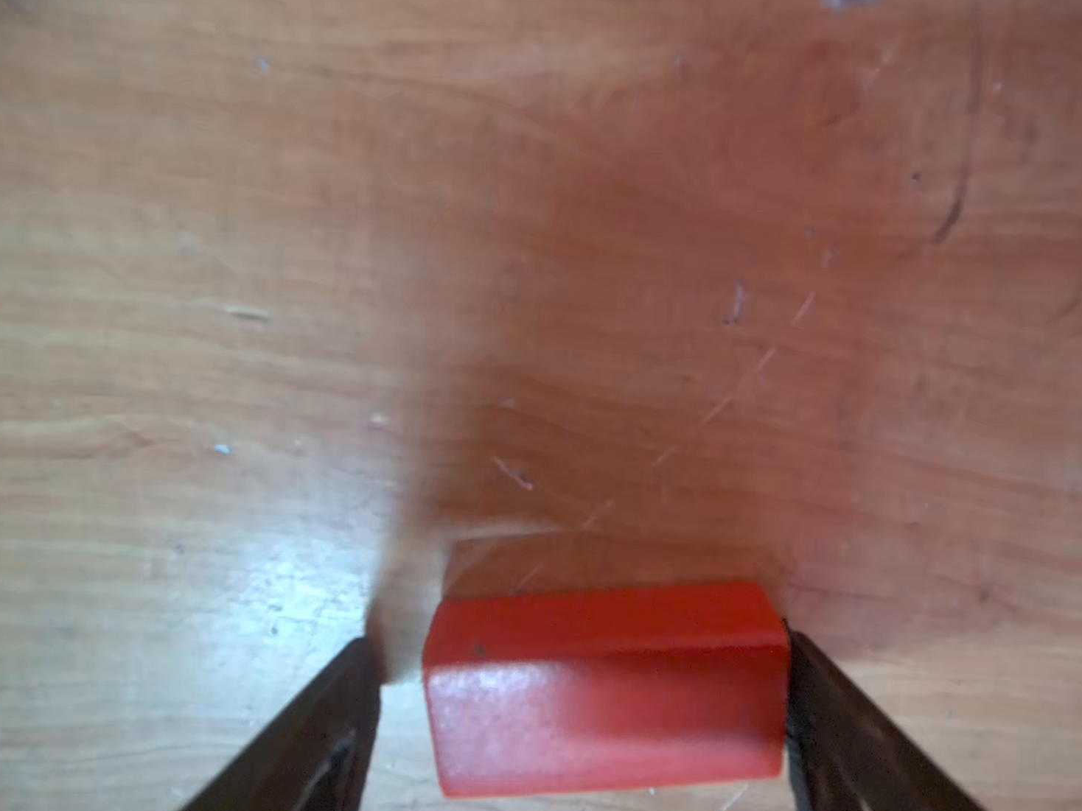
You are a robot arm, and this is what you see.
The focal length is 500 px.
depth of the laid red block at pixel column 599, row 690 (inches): 3.4
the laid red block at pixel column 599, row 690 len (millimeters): 62
